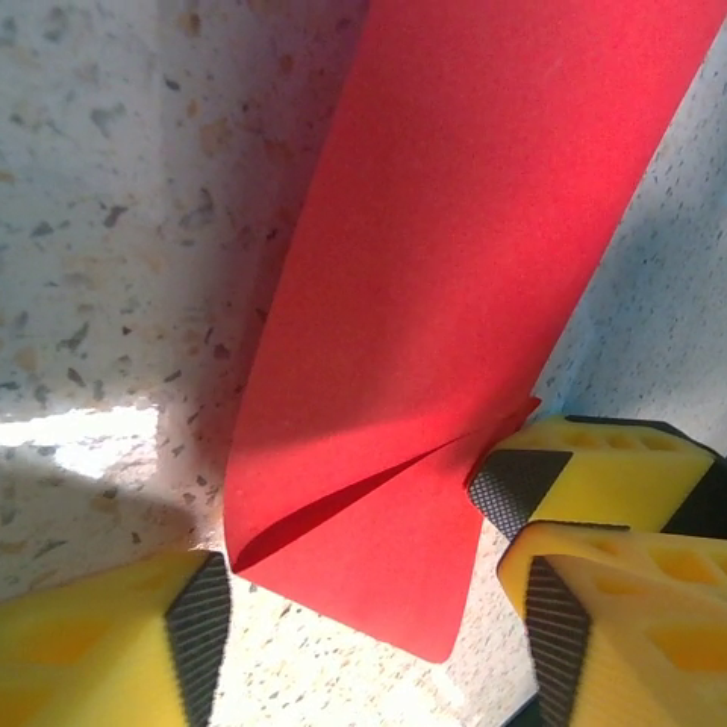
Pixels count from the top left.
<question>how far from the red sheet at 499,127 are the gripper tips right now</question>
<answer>I estimate 2.9 inches.</answer>
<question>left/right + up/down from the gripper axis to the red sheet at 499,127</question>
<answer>You'd move 0.7 inches right and 2.5 inches up.</answer>
